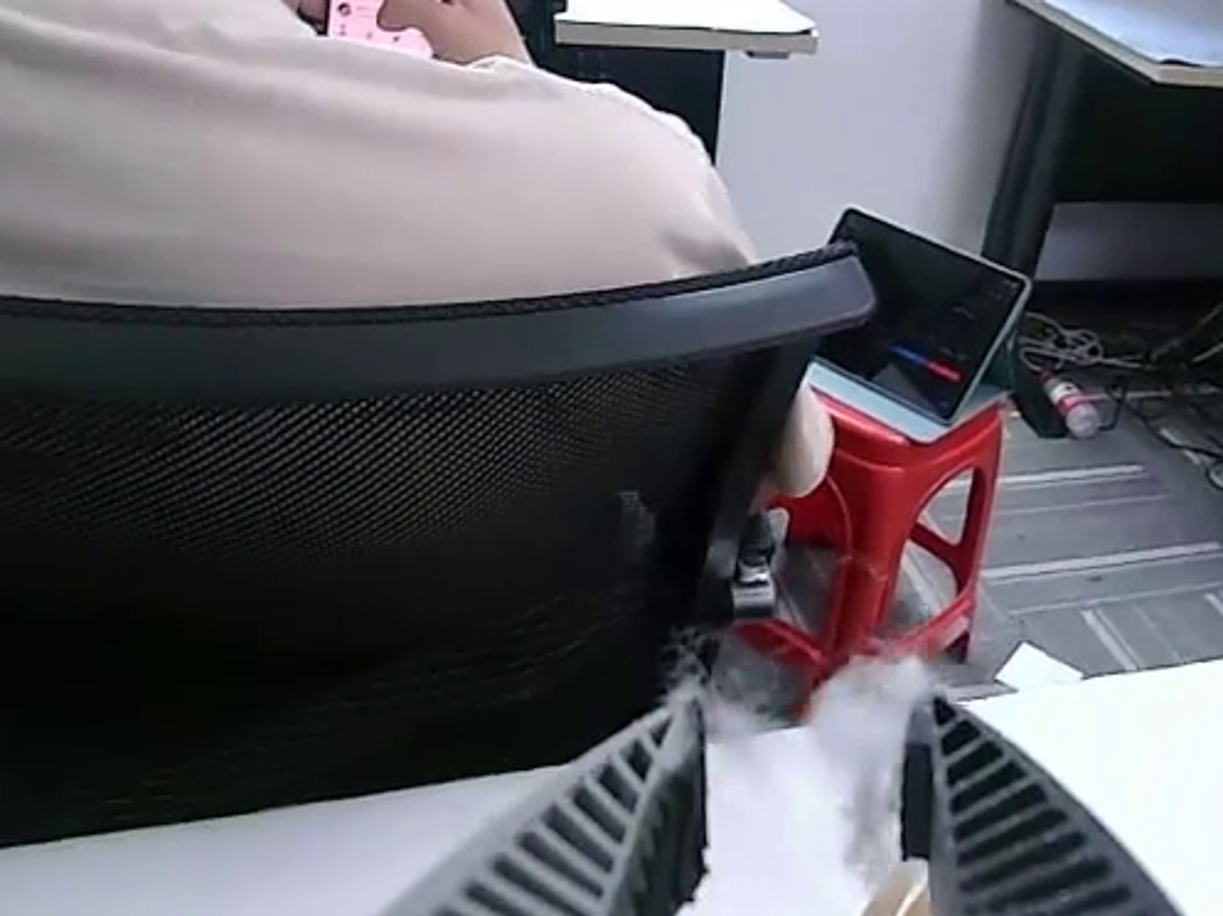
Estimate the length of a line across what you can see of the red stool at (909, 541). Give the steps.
True size ≈ 29.0 cm
Opposite edges: (790, 521), (982, 554)
Size in the image = √((982 - 790)² + (554 - 521)²) = 195 px
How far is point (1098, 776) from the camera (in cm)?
48.9
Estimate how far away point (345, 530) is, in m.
0.52
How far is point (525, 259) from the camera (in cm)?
46.5
